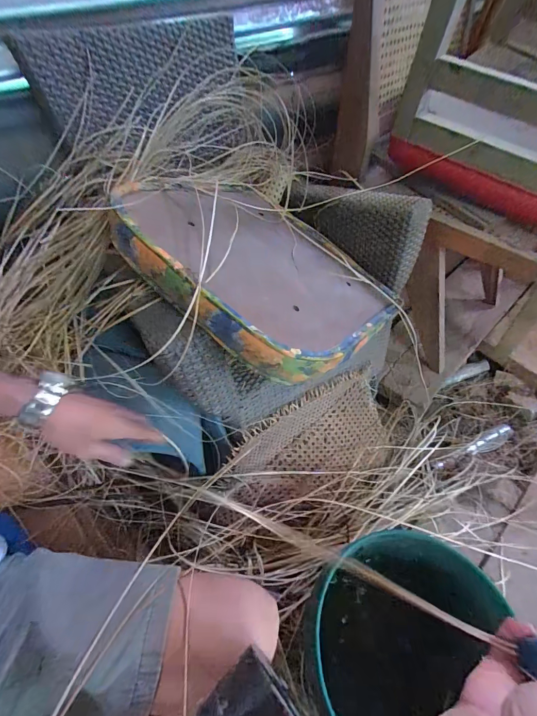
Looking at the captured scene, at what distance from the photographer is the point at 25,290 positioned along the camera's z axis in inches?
21.44

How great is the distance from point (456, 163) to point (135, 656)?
0.968 metres

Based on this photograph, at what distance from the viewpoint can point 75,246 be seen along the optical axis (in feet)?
1.876

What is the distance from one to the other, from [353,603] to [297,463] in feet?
0.908

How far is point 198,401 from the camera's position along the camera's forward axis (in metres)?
0.508

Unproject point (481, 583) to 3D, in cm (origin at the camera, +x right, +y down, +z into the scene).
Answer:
(31.3, 33.2, 48.3)

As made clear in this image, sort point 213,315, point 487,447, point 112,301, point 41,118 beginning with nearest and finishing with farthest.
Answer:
point 213,315, point 112,301, point 41,118, point 487,447

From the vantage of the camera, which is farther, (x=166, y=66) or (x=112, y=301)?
(x=166, y=66)

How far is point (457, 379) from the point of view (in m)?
1.141

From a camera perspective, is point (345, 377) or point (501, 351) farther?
point (501, 351)

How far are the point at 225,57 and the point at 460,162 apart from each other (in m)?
0.651

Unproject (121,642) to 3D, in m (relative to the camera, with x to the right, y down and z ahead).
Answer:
(-0.159, 0.307, 0.356)

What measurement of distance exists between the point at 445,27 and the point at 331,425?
806 millimetres

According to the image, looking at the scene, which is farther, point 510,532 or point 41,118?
point 510,532

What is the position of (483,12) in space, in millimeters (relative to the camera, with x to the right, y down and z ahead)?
(650, -1047, 1008)

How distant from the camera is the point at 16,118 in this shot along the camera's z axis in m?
0.602

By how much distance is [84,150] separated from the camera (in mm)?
649

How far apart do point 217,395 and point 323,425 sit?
36.3 centimetres

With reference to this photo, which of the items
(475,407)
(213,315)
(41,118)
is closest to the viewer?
(213,315)

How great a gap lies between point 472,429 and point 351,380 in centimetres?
50.6

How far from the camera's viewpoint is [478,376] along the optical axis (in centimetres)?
115.7

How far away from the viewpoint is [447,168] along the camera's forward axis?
710 millimetres

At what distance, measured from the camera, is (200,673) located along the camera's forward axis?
36.9 centimetres
